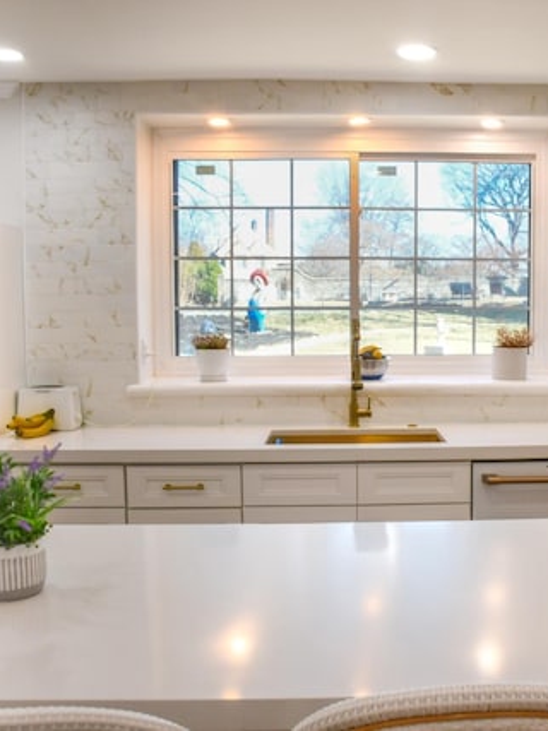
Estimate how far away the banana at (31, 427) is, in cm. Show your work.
Edge pixels: (14, 433), (54, 425)
True span ≈ 16.5 cm
Apparent span = sqrt((54 - 14)^2 + (433 - 425)^2) = 41 px
Focal length ≈ 740 px
Distance = focal length * true span / apparent span = 740 * 16.5 / 41 = 297.8 cm
